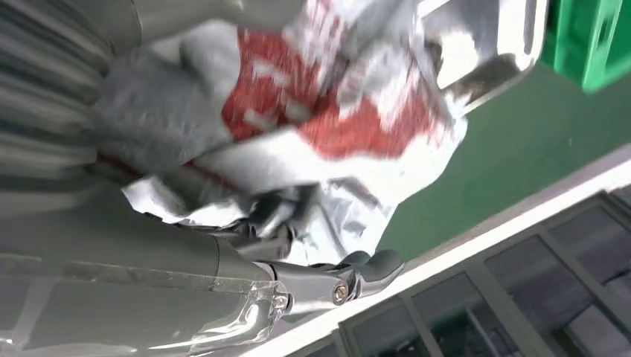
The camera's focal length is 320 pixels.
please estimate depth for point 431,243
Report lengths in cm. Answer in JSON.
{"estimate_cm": 57.4}

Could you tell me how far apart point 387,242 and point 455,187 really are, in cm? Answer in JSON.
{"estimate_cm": 13.8}

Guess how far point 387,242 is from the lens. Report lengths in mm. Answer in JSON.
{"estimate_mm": 525}

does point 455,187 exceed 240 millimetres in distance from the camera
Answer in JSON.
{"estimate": true}

